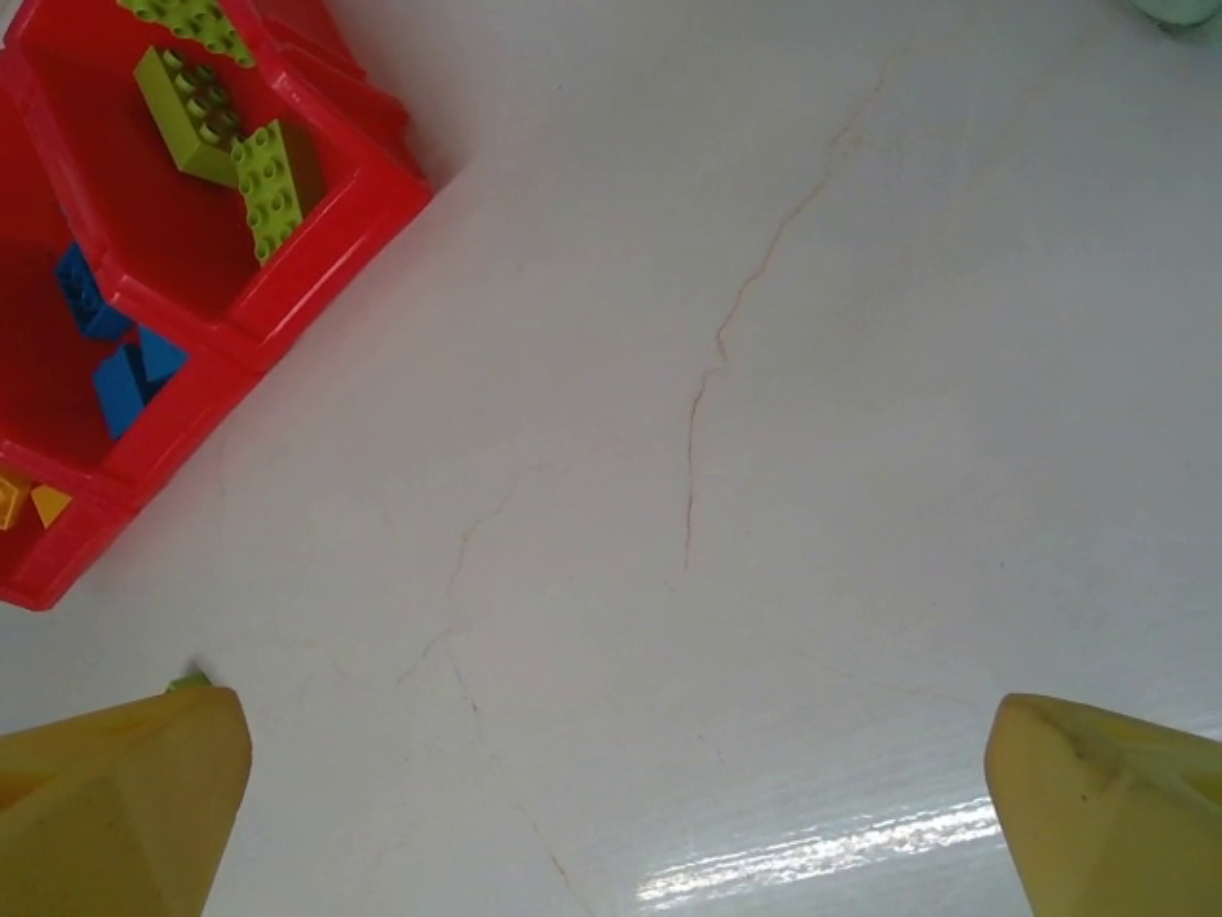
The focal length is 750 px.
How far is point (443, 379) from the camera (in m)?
0.33
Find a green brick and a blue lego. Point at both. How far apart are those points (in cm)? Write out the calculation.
Green brick: at (188, 104), depth ≈ 35.0 cm
Blue lego: at (125, 390), depth ≈ 37.7 cm
Gap across the image ≈ 14.1 cm
Depth gap = 37.7 - 35.0 = 2.7 cm
Total distance = sqrt(gap across the image^2 + depth gap^2) = sqrt(14.1^2 + 2.7^2) = 14.4 cm
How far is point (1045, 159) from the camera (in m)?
0.22
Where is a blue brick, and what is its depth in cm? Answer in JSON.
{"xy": [159, 373], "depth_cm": 36.4}
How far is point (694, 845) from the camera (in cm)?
28.4
